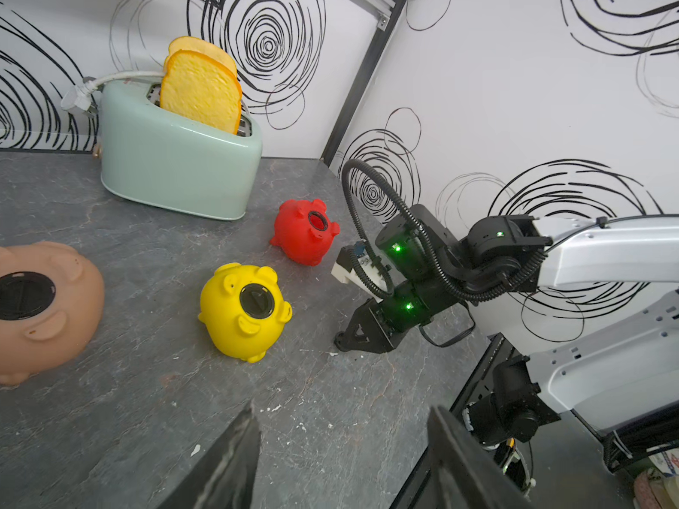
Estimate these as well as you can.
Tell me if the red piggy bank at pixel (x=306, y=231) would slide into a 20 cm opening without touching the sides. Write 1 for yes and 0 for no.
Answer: 1
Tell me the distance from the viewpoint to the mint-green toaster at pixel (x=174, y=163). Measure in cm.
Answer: 44.4
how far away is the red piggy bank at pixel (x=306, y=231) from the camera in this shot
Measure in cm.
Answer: 51.4
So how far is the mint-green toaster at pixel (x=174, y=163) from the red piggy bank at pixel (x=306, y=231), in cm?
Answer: 22.7
